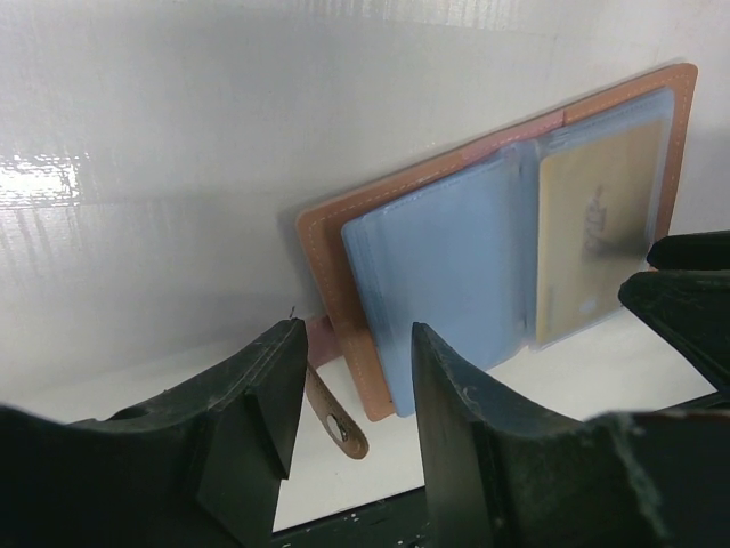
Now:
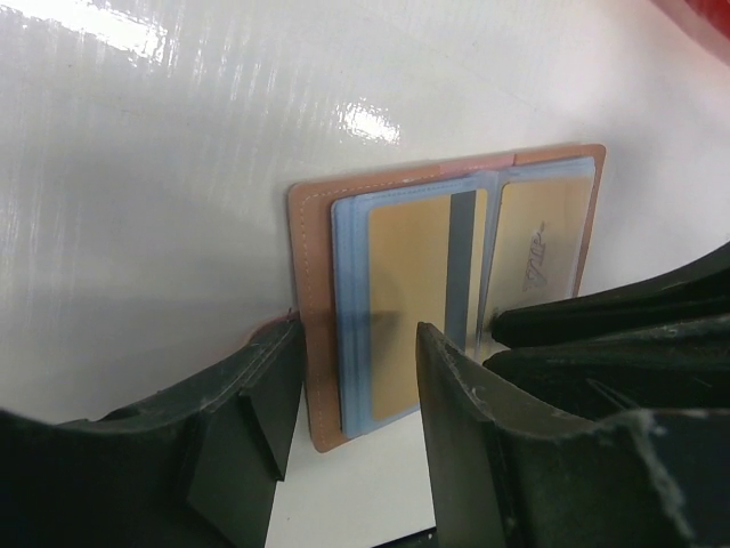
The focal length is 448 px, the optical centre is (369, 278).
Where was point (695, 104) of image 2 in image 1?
out of view
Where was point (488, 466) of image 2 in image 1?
on the gripper
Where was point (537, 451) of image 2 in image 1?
on the gripper
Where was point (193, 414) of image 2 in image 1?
on the gripper
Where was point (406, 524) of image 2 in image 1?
hidden
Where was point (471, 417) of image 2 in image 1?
on the gripper
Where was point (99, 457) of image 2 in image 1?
on the gripper
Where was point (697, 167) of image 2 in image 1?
out of view
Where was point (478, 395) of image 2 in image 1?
on the gripper
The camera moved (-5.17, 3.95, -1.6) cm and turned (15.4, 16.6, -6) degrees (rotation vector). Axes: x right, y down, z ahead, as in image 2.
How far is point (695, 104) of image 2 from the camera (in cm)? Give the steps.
In image 1: out of view, so can't triangulate
Estimated depth ~ 25.6 cm
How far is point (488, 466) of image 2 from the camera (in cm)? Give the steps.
In image 1: it moves with the camera, so can't triangulate
Estimated depth ~ 5.2 cm
